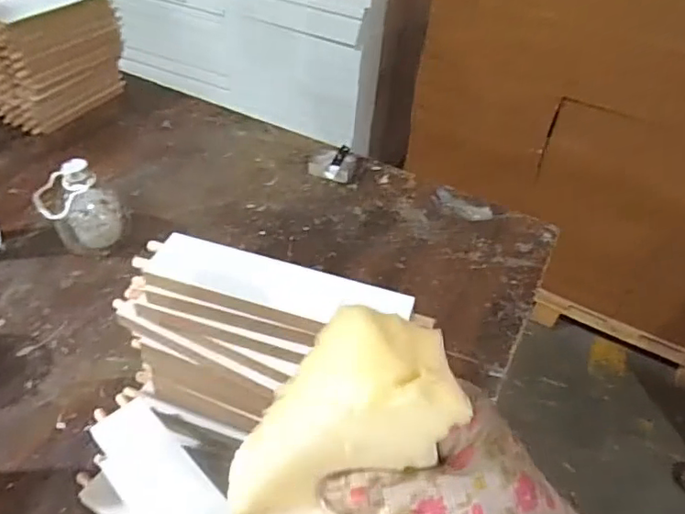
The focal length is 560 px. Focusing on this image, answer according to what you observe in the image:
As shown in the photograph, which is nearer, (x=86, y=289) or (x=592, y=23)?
(x=86, y=289)

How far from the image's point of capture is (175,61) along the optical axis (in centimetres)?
176.8

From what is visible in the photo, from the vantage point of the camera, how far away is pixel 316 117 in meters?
1.704

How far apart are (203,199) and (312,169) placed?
18.2 centimetres

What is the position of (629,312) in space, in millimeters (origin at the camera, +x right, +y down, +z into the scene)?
(900, 174, 1745)

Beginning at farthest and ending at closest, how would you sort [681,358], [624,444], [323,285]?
1. [681,358]
2. [624,444]
3. [323,285]

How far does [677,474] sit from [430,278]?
3.694ft

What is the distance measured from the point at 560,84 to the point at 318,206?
0.827 meters

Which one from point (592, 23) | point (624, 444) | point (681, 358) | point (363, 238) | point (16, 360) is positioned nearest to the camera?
point (16, 360)

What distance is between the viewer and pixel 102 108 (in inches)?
39.06

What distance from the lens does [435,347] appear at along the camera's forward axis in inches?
8.83

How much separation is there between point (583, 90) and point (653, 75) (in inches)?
5.82

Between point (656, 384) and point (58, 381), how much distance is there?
162.5 centimetres

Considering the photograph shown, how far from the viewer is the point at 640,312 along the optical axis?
1722 millimetres

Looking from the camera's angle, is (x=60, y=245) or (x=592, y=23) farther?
(x=592, y=23)

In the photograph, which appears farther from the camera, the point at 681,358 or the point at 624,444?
the point at 681,358

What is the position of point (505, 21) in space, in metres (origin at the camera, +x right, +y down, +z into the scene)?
(0.400, -0.577, 1.364)

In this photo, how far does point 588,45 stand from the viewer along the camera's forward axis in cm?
128.0

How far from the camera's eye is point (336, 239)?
31.74 inches

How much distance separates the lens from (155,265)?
412 mm

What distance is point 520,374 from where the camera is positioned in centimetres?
170.1

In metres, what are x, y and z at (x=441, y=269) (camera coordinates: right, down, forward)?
(0.138, 0.017, 0.776)

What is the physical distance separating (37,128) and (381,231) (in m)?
0.600
